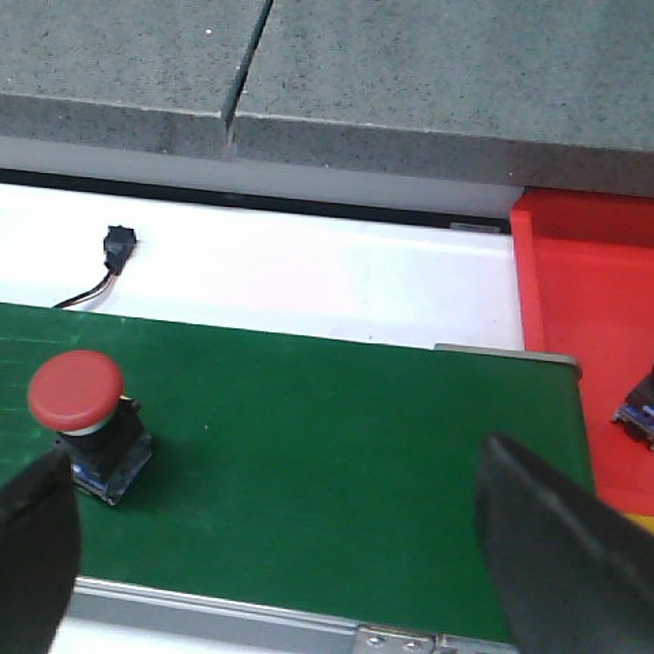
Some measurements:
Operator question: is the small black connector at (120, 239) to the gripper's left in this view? Yes.
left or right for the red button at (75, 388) Left.
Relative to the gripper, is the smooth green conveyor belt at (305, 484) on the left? No.
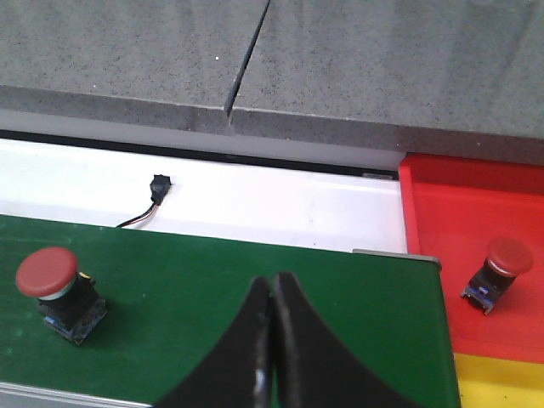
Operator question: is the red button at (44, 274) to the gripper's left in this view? Yes.
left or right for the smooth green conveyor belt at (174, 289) Left.
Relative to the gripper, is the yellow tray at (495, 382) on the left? No.
